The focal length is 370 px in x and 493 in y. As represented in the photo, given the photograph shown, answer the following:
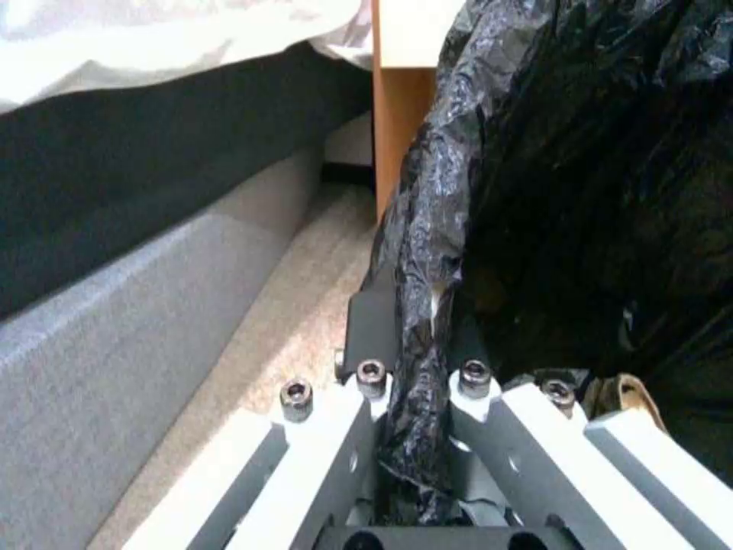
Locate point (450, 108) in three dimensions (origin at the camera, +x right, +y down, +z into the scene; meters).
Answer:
(0.026, -0.040, 0.118)

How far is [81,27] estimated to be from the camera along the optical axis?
0.26 meters

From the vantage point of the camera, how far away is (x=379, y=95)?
25.86 inches

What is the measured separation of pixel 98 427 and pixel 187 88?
26.7cm

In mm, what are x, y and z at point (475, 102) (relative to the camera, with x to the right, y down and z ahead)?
(33, -41, 116)

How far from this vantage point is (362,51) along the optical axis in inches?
25.79

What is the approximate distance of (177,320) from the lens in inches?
17.78

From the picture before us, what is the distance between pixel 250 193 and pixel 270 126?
100mm

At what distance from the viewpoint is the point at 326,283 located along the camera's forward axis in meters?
0.70

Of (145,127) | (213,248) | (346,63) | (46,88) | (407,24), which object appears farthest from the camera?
(346,63)

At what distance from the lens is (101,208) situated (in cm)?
34.2

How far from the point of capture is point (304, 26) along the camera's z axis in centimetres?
48.6

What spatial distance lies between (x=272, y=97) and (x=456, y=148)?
18.53 inches

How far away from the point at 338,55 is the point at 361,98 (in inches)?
7.05

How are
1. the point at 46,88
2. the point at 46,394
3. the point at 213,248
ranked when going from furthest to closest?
the point at 213,248, the point at 46,394, the point at 46,88

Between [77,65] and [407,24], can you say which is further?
[407,24]

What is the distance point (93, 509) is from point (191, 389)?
146 mm

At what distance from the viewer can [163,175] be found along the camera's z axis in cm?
39.6

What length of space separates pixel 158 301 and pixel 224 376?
5.65 inches

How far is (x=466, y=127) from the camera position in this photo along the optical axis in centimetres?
11.5

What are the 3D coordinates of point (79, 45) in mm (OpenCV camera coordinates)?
(-206, -123, 264)

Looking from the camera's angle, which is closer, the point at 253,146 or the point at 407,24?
the point at 253,146

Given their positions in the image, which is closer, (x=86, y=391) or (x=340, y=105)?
(x=86, y=391)
